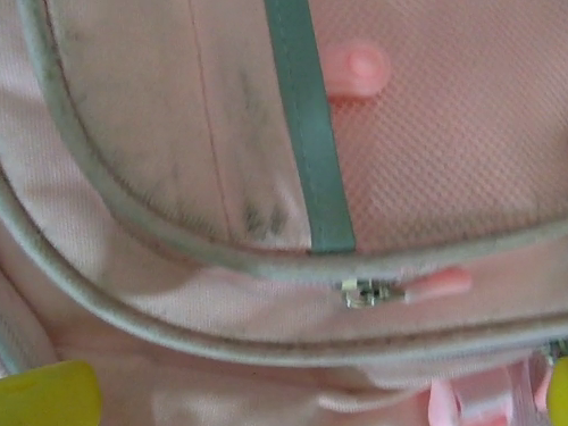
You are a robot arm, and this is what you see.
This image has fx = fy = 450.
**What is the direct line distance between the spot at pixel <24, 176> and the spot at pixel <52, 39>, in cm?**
Roughly 3.3 centimeters.

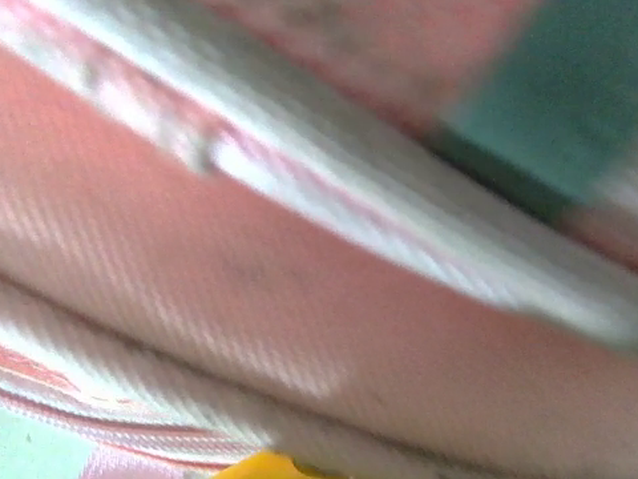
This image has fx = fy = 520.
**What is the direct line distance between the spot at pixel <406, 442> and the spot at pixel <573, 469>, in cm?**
Roughly 2.1 centimeters.

